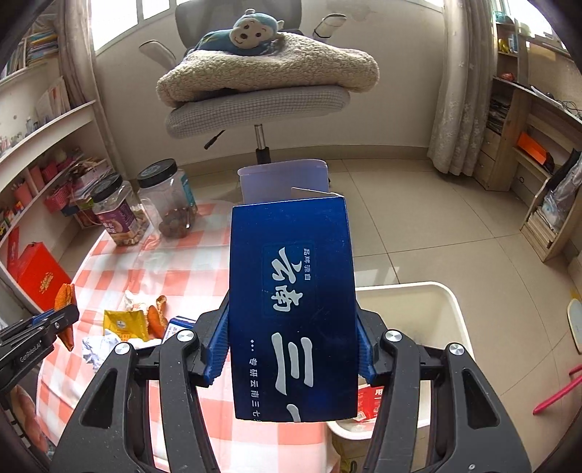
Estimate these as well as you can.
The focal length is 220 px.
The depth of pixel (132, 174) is 48.2 inches.
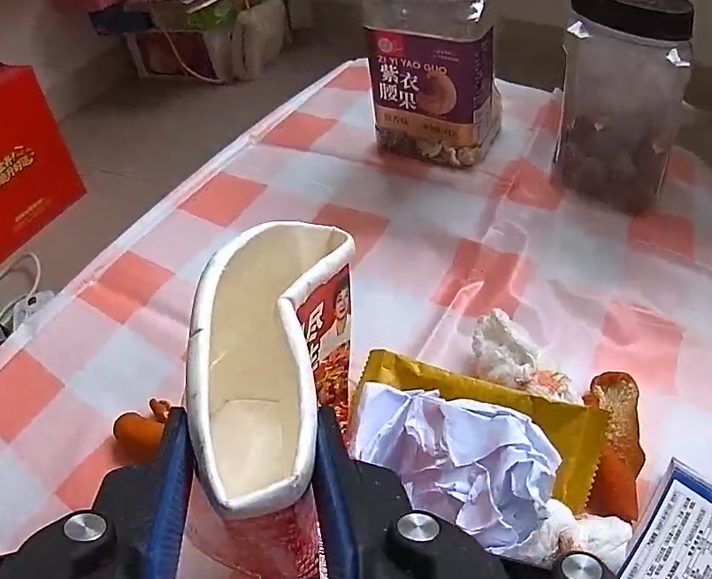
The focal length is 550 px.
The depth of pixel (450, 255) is 14.5 inches.
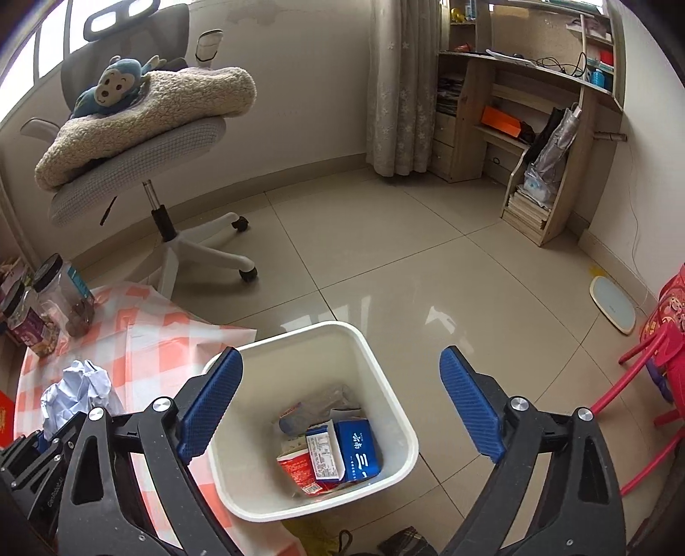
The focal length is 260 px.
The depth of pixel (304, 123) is 44.5 inches.
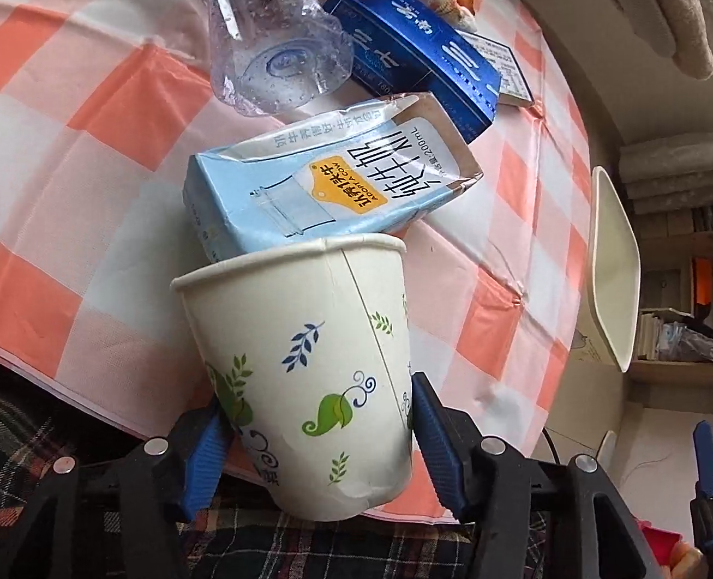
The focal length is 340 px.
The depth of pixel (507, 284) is 8.3 inches.
